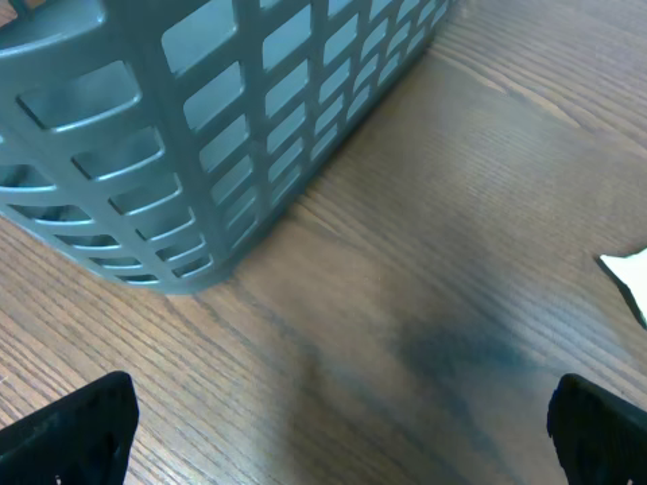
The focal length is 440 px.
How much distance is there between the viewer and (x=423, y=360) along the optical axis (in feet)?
0.767

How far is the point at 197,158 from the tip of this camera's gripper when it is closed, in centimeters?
8.6

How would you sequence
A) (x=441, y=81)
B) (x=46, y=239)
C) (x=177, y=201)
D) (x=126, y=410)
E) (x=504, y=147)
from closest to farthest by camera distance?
(x=126, y=410) < (x=177, y=201) < (x=46, y=239) < (x=504, y=147) < (x=441, y=81)

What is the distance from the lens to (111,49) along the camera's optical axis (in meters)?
0.092

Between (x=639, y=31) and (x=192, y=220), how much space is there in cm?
42.6

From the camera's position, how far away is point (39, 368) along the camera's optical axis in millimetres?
231

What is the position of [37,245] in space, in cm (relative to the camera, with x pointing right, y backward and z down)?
(-16.9, -26.3, 0.2)

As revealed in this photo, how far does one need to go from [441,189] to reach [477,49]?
149 millimetres

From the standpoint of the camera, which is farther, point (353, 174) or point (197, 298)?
point (353, 174)

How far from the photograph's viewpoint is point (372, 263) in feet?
0.854

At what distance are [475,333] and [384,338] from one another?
5.1cm

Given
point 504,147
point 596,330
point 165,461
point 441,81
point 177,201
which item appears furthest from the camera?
point 441,81

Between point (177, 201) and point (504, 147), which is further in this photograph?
point (504, 147)

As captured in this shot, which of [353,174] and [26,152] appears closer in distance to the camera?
[26,152]

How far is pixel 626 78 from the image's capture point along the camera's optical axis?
13.44 inches

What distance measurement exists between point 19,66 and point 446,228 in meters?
0.231

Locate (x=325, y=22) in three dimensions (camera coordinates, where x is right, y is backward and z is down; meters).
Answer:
(0.001, -0.159, -0.080)

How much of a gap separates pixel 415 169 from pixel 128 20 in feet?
0.746

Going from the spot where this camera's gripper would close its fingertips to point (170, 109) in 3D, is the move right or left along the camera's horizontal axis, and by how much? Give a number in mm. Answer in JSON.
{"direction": "left", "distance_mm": 43}

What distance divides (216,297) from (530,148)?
0.771 ft

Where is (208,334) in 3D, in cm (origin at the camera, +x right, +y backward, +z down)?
(-6.2, -23.9, 5.0)

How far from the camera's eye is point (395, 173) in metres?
0.291

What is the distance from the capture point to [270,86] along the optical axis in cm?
15.1

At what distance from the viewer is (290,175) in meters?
0.232

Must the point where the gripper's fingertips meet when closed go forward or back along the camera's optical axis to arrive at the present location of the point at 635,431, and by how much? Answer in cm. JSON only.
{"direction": "back", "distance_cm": 2.8}

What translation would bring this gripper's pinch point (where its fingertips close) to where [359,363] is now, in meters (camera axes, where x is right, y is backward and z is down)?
(0.016, -0.138, 0.030)

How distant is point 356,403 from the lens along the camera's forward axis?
0.732 ft
